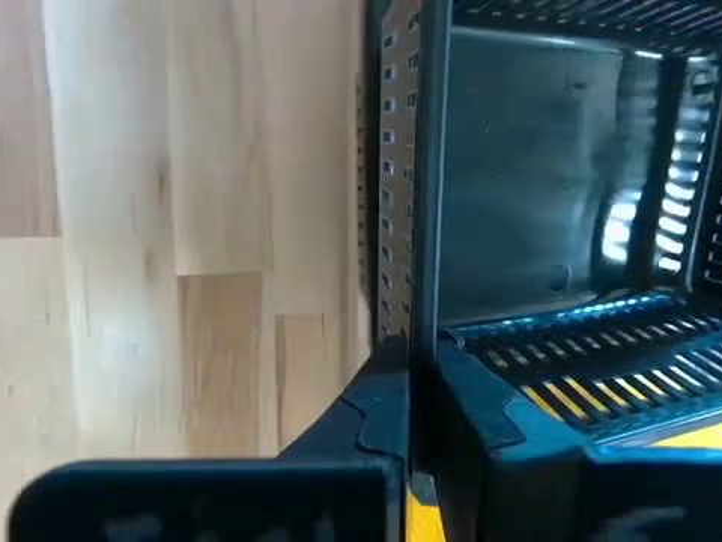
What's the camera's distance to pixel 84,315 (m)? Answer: It's about 0.211 m away.
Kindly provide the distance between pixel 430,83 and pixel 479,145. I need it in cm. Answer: Estimated: 16.0 cm.
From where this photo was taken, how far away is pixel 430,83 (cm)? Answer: That's 8.8 cm.
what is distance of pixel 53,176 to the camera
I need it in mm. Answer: 200 mm from the camera.
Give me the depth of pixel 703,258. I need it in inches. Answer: It's roughly 10.8 in from the lens.
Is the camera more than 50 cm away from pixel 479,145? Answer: No
